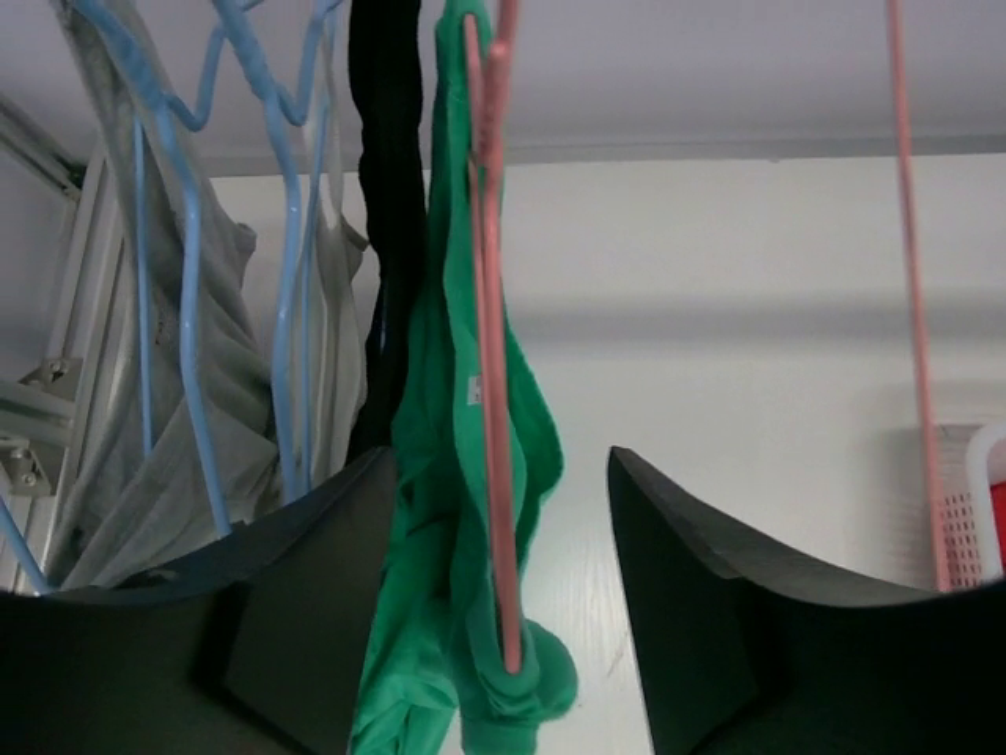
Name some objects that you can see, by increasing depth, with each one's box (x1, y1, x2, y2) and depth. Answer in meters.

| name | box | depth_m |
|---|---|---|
| gray cloth | [49, 0, 277, 588] | 0.233 |
| black cloth | [349, 0, 426, 461] | 0.257 |
| blue clothes hanger | [75, 0, 231, 536] | 0.272 |
| gray cloth | [291, 36, 366, 484] | 0.341 |
| white plastic basket | [937, 423, 1006, 590] | 0.439 |
| metal rack | [0, 101, 135, 593] | 0.497 |

